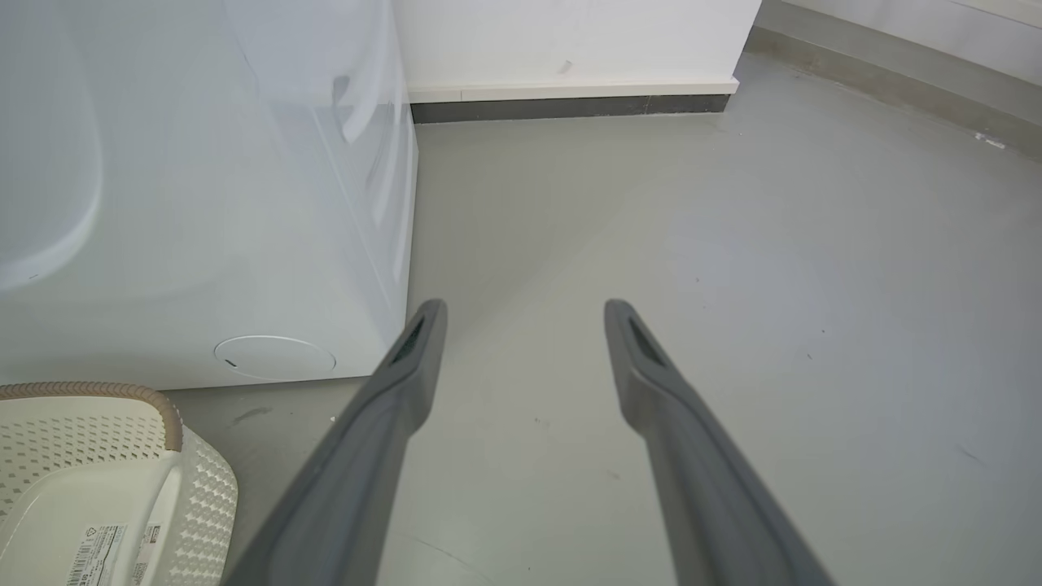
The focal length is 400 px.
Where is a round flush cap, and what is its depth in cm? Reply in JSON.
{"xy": [274, 356], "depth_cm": 41.6}
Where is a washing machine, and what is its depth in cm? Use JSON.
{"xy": [243, 203], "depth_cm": 25.6}
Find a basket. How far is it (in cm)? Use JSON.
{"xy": [106, 390], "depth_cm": 32.8}
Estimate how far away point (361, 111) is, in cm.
39.0
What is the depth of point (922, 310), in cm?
58.6
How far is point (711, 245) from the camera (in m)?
0.66
